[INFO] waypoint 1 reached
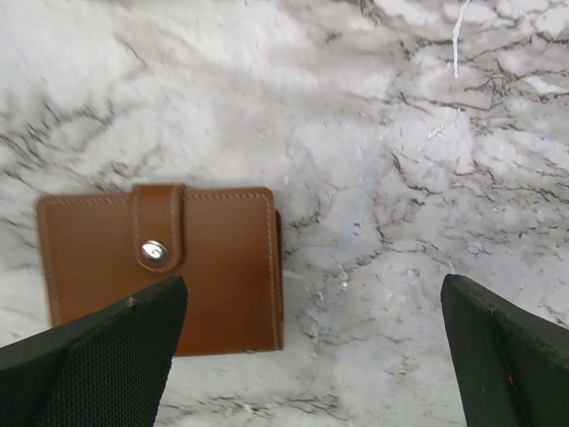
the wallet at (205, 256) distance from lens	7.9 inches
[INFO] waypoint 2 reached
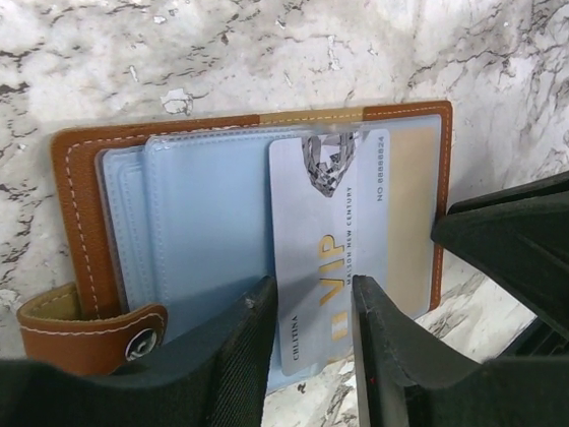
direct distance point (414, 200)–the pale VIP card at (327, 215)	2.0 inches
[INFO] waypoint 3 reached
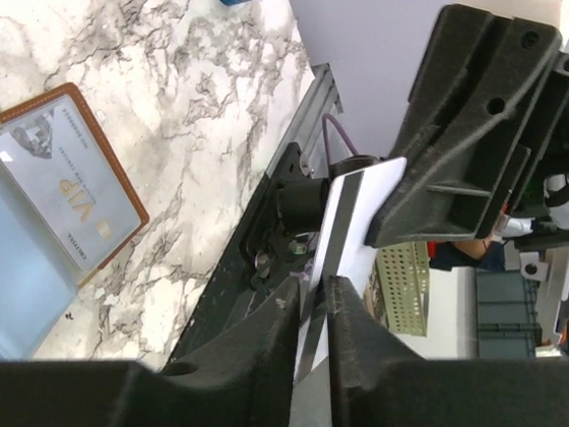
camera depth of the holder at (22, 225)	9.5 inches
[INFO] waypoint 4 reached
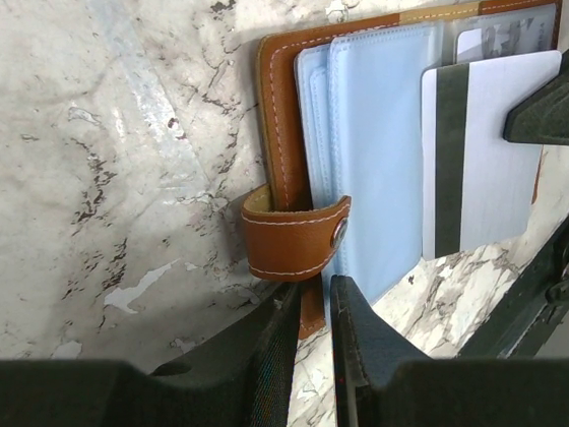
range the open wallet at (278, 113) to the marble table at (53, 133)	2.1 inches
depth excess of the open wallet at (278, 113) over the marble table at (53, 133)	0.9 inches
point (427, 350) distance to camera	9.3 inches
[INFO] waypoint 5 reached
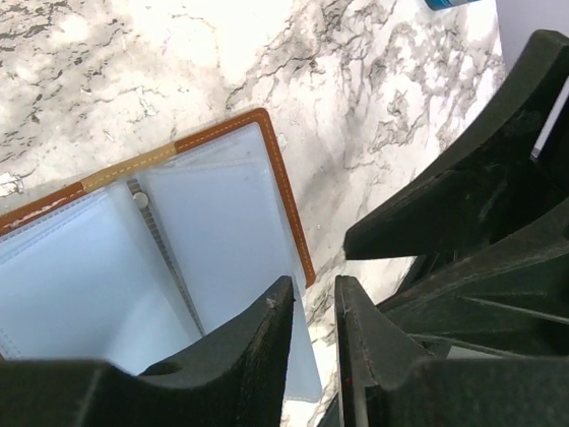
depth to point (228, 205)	5.9 inches
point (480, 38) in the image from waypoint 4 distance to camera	6.4 inches
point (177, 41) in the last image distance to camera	7.6 inches
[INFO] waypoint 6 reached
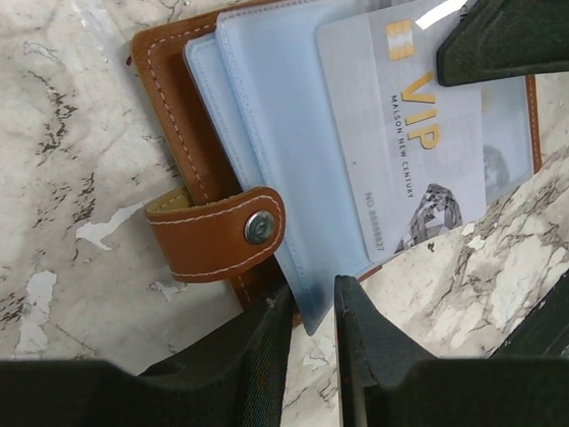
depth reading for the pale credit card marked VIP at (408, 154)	6.0 inches
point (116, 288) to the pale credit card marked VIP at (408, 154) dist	4.1 inches
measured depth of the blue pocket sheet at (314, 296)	5.8 inches
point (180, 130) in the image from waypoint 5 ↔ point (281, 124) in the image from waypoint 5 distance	2.5 inches
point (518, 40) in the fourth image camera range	6.7 inches
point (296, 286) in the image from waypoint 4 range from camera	5.2 inches
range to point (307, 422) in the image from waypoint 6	6.9 inches
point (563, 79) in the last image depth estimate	8.4 inches
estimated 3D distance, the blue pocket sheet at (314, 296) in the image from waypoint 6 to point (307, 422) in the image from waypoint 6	2.5 inches
